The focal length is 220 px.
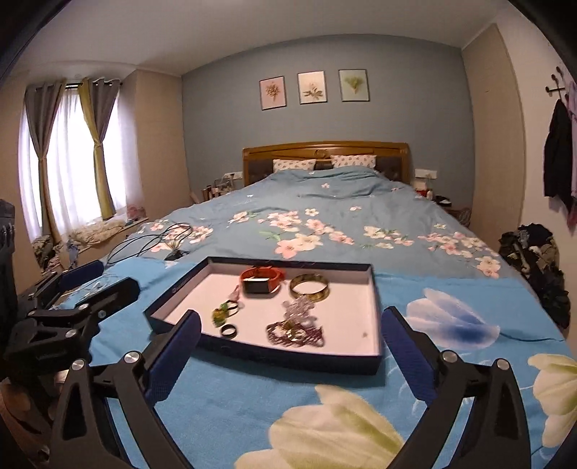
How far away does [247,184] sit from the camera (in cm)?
244.7

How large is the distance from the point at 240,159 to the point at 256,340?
2583 mm

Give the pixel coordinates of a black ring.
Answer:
(228, 331)

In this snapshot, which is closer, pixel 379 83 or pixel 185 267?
pixel 185 267

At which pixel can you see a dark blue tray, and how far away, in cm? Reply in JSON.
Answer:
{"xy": [289, 355], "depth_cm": 19.7}

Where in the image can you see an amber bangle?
(309, 286)

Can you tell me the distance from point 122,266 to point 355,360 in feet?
1.88

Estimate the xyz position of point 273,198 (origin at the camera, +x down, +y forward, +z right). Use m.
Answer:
(-0.275, 1.175, -0.086)

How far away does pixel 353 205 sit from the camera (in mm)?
1188

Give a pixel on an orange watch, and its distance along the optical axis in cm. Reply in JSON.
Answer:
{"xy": [260, 280], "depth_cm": 32.8}

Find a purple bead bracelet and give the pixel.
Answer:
(294, 334)

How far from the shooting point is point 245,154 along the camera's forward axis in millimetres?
2369

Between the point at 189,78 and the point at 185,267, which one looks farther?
the point at 189,78

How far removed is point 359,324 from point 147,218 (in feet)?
8.59

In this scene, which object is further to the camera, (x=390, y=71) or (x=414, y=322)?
(x=390, y=71)

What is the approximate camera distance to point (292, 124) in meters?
2.14

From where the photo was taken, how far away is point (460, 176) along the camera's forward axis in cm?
179.8

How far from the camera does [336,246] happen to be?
2.123 feet

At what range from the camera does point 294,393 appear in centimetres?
17.9

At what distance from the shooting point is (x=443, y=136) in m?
1.70

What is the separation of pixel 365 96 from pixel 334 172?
96.5 centimetres

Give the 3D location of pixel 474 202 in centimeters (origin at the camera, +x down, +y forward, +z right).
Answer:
(-53.5, 179.6, 207.4)
